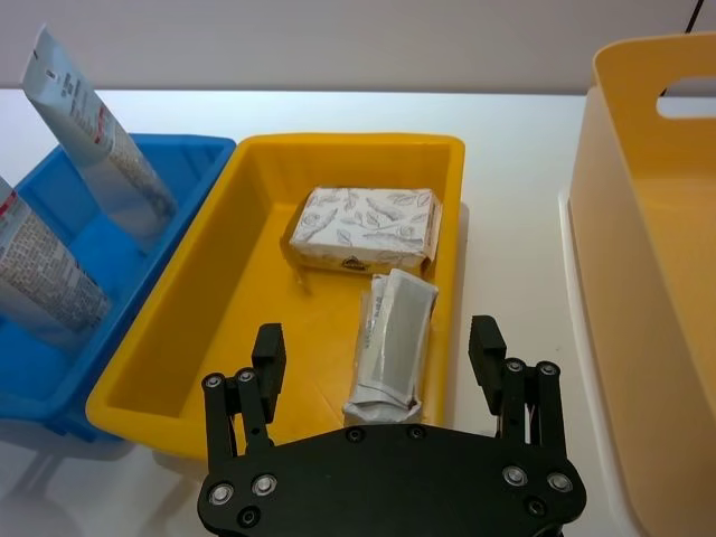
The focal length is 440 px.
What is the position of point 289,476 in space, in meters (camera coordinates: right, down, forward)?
(-0.017, 0.051, 0.108)

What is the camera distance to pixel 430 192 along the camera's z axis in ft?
1.046

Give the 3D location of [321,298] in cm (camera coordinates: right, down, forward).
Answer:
(-2.8, 2.2, 31.9)

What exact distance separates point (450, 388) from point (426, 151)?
0.540 ft

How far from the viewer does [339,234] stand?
301mm

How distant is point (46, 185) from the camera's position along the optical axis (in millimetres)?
355

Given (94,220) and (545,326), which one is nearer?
(545,326)

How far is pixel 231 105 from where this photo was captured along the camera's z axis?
0.511 m

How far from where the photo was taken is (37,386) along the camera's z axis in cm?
30.4

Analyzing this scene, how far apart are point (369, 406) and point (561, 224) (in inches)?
10.10

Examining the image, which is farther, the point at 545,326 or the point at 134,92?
the point at 134,92

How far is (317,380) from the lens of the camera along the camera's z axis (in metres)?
0.284

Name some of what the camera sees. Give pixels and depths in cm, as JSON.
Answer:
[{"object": "small whitish crinkly pack", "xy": [393, 345], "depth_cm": 17.4}]

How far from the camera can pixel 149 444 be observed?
0.205 m

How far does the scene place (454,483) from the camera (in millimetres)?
104

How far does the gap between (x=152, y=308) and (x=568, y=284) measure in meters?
0.277

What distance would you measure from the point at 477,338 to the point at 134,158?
0.911ft
